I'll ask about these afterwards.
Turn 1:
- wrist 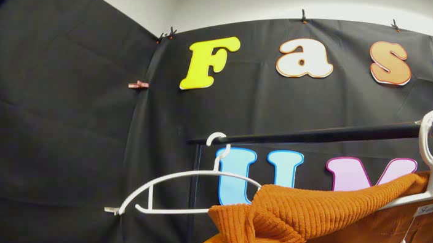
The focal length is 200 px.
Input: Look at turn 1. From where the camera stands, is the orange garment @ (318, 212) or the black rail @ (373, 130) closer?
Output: The orange garment
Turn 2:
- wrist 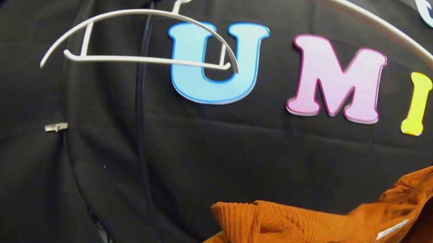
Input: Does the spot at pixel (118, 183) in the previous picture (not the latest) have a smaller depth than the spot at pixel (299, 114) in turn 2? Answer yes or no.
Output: No
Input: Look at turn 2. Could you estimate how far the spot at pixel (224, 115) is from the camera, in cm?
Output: 60.4 centimetres
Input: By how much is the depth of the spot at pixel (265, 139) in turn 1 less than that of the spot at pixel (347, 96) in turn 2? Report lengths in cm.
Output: 23.8 centimetres
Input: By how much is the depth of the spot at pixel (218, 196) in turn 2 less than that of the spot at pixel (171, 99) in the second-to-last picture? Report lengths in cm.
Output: 27.0 centimetres
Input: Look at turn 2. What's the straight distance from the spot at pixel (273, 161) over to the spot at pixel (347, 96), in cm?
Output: 35.2 centimetres
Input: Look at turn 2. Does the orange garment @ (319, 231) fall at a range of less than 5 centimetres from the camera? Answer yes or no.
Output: No
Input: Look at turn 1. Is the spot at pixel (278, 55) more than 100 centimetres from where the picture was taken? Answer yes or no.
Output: No
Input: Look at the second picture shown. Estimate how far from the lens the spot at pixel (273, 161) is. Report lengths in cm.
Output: 60.3 centimetres
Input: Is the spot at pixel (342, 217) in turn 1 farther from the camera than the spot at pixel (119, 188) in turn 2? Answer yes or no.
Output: No
